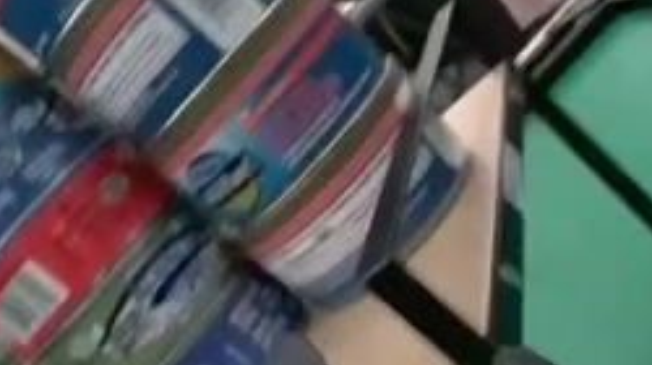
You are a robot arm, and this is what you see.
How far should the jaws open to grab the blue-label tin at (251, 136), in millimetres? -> roughly 37 mm
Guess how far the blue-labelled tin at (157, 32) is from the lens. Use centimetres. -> roughly 25.1 cm
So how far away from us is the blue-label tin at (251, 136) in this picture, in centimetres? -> roughly 25.6 cm
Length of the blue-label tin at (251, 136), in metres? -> roughly 0.074 m
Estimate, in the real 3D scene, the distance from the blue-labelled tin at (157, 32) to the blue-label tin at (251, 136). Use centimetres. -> roughly 4.1 cm
